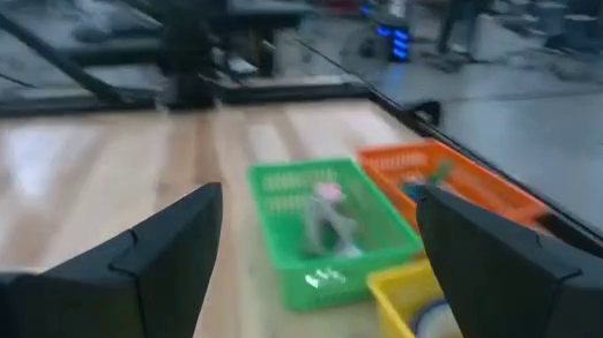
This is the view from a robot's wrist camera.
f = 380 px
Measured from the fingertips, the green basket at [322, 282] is 0.19m away.
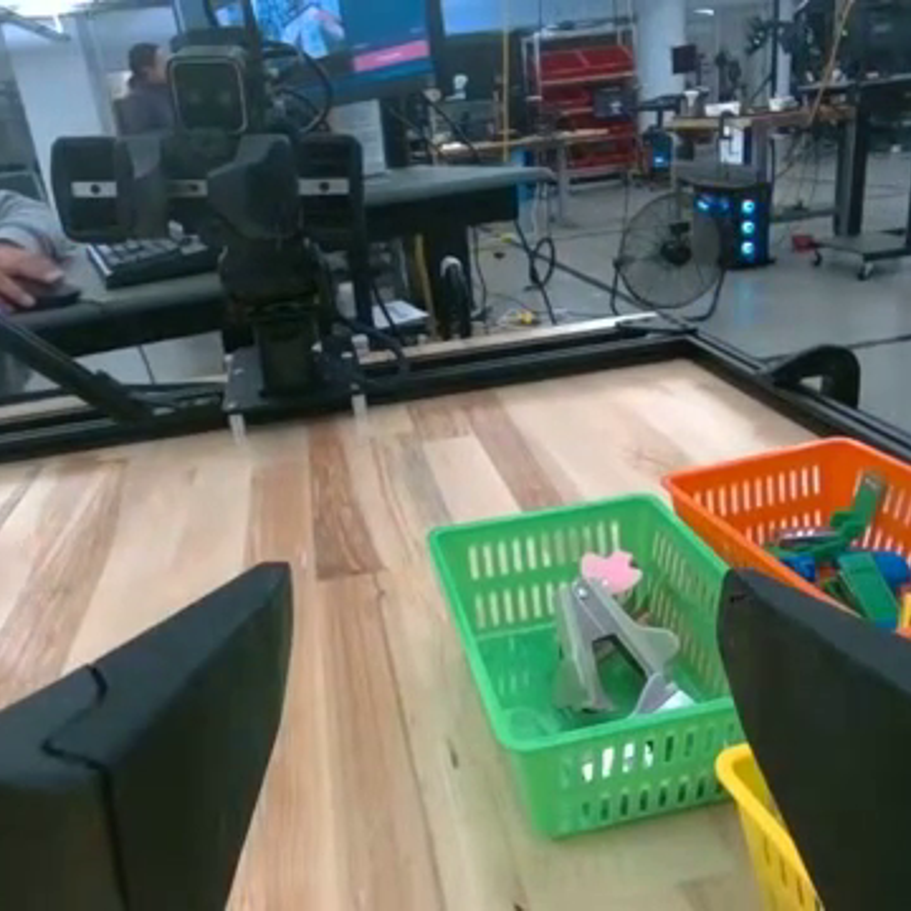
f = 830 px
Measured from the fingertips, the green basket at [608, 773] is 0.19m away.
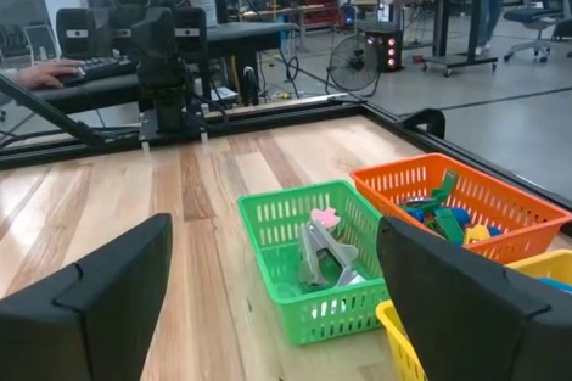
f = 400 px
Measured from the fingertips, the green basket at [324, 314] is 0.19m away.
